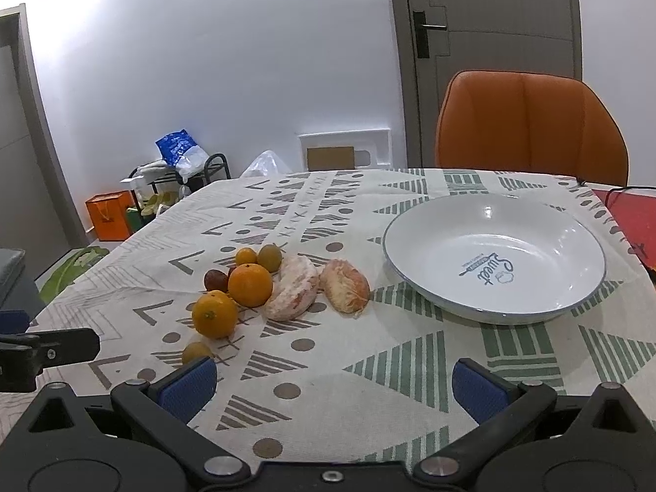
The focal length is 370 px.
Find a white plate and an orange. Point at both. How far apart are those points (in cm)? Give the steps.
White plate: at (490, 258), depth ≈ 33.6 cm
Orange: at (249, 282), depth ≈ 32.0 cm
Difference in the image plane ≈ 22.8 cm
Depth difference = 33.6 − 32.0 = 1.6 cm
Straight-line distance = √(difference in the image plane² + depth difference²) = √(22.8² + 1.6²) = 22.9 cm
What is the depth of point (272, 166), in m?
1.720
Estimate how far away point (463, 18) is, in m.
1.277
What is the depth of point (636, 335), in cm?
22.2
